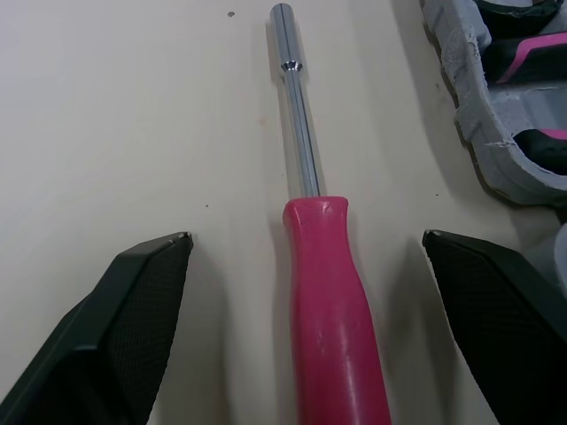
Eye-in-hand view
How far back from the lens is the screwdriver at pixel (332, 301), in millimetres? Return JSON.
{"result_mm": 81}
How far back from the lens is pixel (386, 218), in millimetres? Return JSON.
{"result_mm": 106}
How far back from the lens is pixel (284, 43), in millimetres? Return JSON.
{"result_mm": 123}
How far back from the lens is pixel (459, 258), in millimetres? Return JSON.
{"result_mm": 81}
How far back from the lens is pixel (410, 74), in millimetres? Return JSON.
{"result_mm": 129}
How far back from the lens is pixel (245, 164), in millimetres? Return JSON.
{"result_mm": 112}
